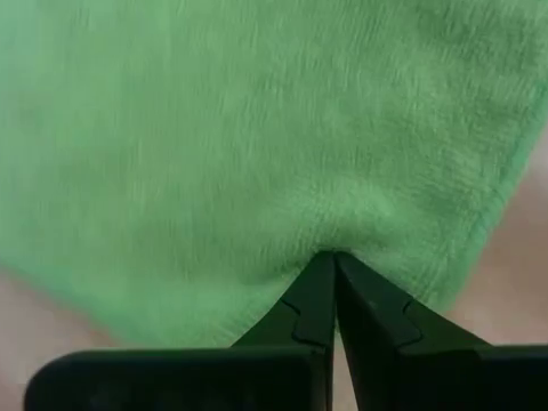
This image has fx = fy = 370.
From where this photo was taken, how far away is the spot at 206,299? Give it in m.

0.119 m

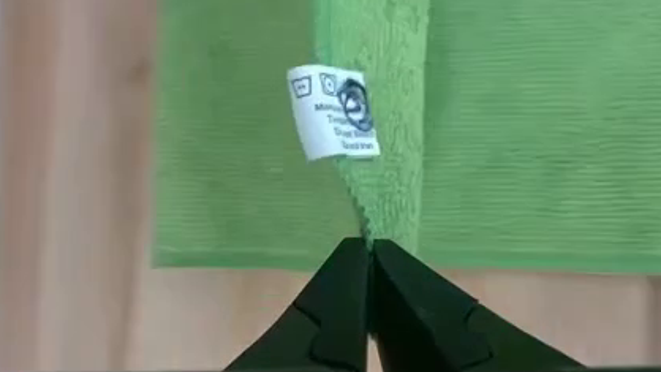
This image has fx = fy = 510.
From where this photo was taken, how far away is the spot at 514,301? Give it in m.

0.172 m

